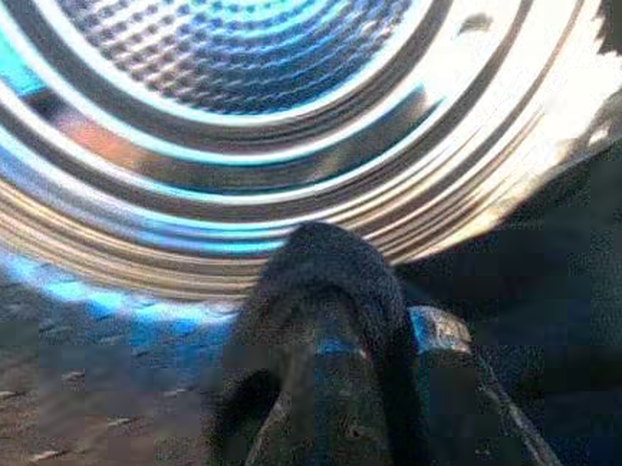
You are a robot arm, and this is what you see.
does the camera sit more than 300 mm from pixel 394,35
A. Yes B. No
A. Yes
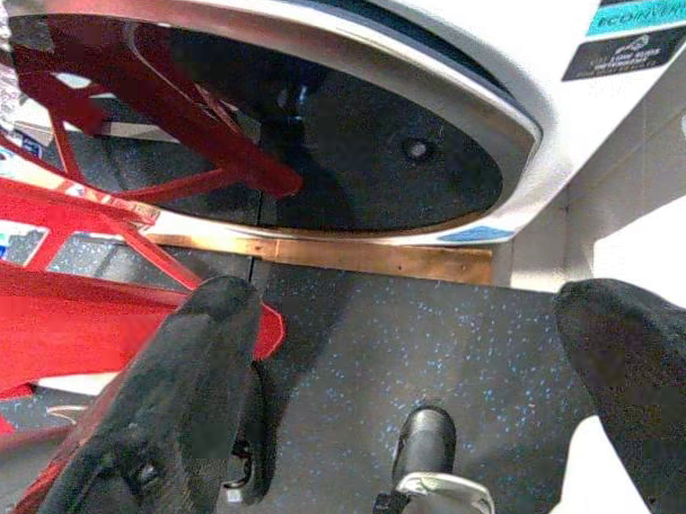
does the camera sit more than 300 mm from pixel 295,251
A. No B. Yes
B. Yes
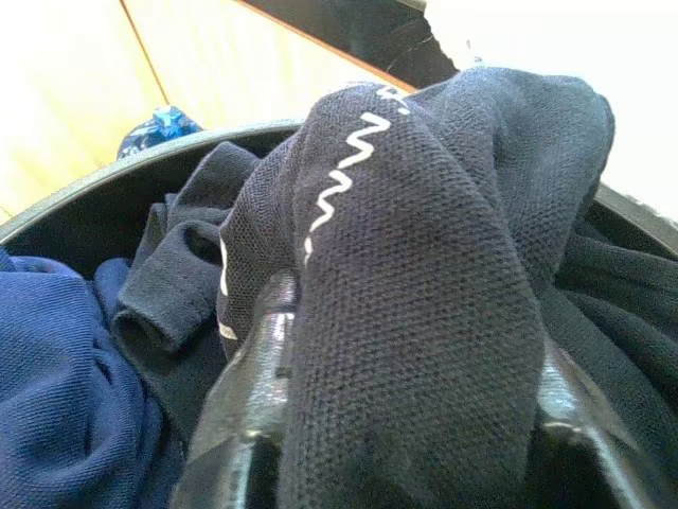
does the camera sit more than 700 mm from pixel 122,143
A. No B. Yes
B. Yes
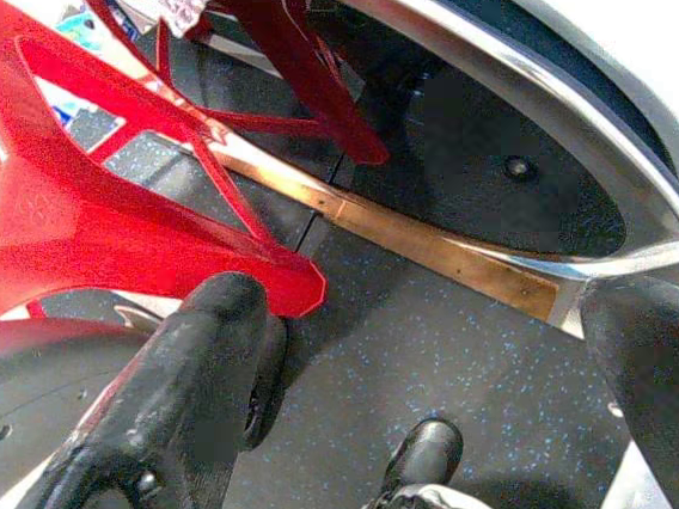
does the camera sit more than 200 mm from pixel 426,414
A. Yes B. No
A. Yes
